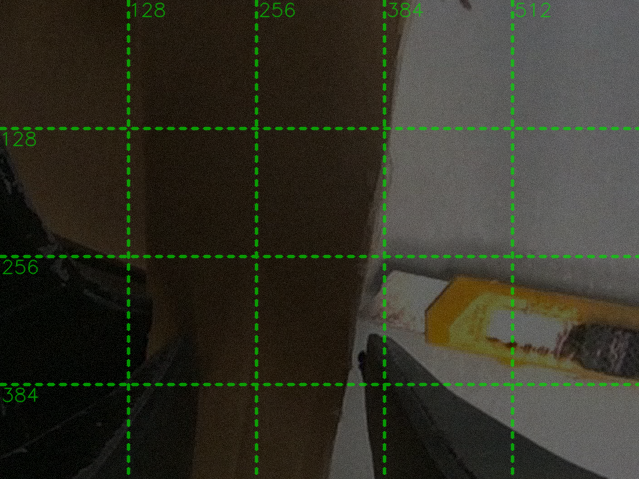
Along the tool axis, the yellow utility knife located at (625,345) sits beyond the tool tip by 2.9 cm.
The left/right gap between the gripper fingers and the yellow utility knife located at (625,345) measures 9.7 cm to the right.
